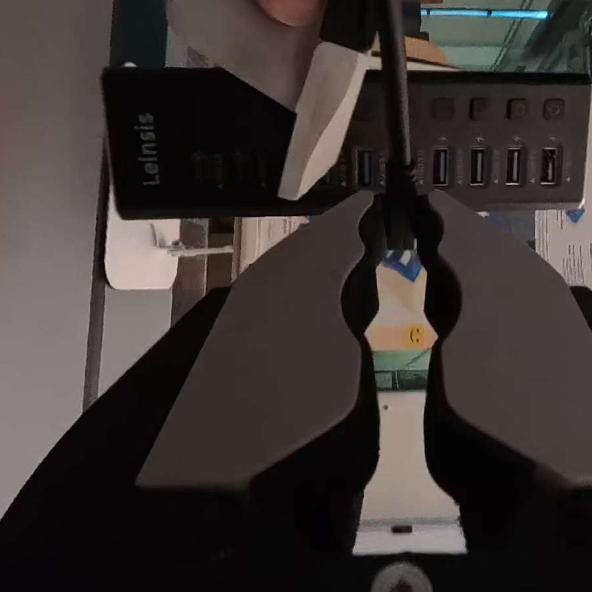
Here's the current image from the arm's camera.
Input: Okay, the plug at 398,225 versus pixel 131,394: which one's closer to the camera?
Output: pixel 131,394
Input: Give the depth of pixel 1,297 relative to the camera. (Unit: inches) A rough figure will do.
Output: 16 in
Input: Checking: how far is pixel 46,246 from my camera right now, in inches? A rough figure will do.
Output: 18 in
